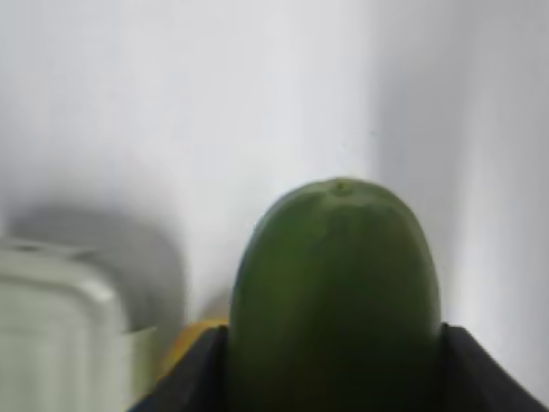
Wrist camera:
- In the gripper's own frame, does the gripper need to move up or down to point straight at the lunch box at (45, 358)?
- Down
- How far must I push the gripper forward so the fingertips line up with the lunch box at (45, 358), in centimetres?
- 10.0 cm
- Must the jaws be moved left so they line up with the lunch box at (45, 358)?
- Yes
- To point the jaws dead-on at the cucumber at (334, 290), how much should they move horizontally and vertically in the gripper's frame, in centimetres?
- Right 0.0 cm, up 2.9 cm
